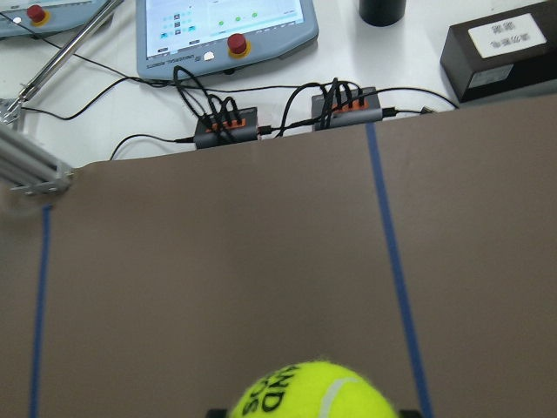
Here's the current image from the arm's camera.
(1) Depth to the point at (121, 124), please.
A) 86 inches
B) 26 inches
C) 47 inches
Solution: B
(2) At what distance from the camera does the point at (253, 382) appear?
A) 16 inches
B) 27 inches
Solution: A
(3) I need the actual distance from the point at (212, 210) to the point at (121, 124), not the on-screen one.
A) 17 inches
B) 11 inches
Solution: B
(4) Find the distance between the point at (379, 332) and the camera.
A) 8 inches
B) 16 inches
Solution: B
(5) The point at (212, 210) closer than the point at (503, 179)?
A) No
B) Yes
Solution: A
